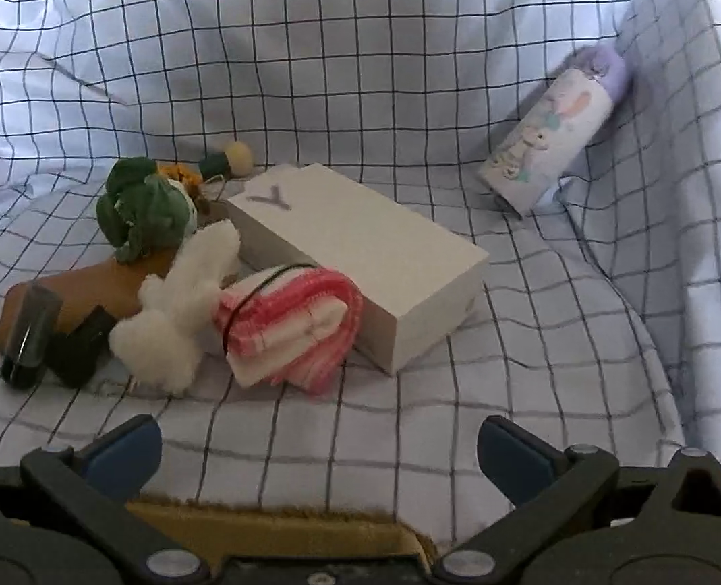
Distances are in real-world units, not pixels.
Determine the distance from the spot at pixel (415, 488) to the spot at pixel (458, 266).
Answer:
about 14cm
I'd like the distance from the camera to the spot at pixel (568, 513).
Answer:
about 7cm
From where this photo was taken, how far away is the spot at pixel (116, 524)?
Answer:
about 6cm
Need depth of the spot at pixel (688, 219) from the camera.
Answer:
about 27cm
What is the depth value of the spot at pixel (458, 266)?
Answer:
about 31cm
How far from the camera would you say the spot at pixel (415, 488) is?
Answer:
about 24cm
